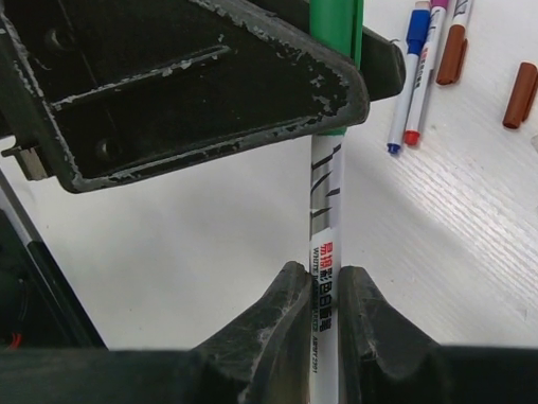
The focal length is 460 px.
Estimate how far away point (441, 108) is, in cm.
31.1
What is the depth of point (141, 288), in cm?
36.8
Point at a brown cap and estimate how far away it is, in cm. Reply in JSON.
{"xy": [528, 74], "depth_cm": 28.6}
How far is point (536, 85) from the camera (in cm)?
28.9
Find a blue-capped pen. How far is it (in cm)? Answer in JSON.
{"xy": [419, 21], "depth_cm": 31.7}
